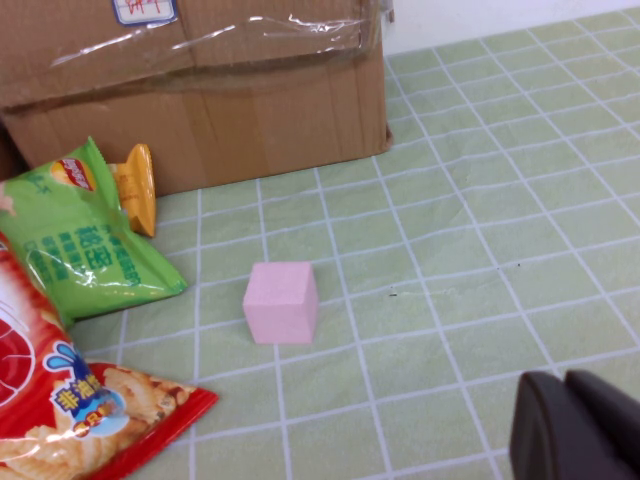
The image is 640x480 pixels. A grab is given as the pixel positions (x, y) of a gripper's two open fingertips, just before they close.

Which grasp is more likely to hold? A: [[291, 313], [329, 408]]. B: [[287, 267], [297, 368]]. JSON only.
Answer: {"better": "B", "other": "finger_hits_object"}

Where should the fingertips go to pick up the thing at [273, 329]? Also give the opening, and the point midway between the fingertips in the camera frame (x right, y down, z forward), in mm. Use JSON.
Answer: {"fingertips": [[237, 314], [332, 313]], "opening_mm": 61, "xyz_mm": [-20, 37, 378]}

